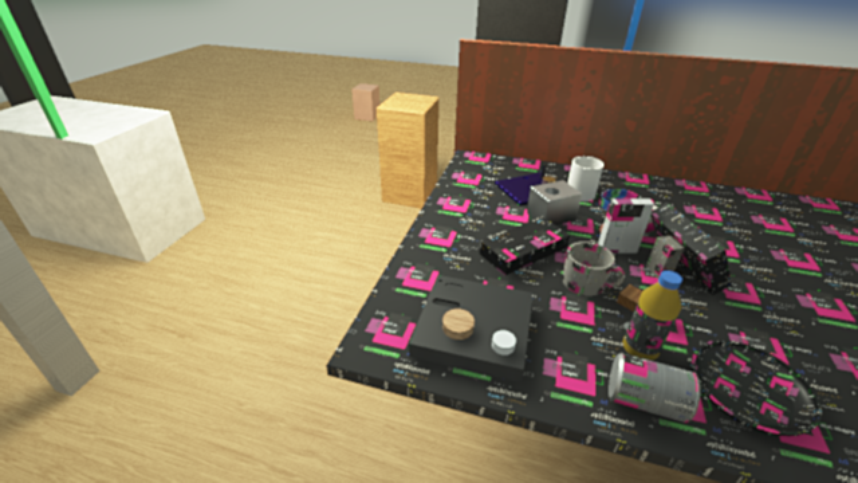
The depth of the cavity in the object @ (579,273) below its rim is 6.7cm.
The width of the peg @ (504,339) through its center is 3.7cm.
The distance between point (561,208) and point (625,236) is 16.5cm.
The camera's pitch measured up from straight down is 55 degrees.
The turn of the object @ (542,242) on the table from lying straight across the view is 33 degrees.
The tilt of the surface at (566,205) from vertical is 0 degrees.
